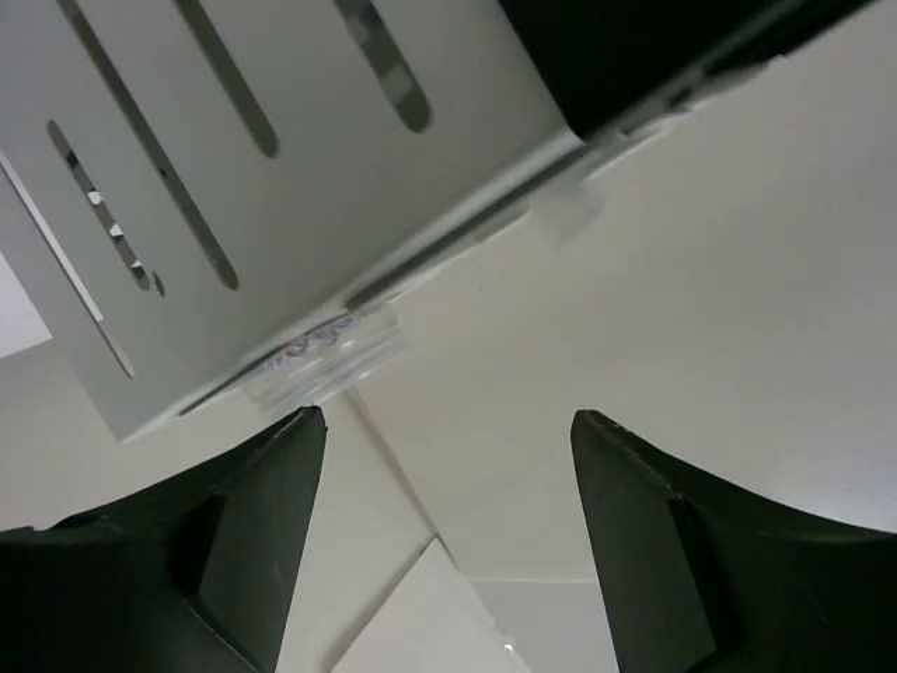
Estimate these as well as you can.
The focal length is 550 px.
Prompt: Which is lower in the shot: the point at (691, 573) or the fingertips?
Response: the point at (691, 573)

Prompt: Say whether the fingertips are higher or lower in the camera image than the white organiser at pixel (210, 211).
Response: lower

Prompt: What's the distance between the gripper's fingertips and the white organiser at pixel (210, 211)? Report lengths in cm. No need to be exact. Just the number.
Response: 8

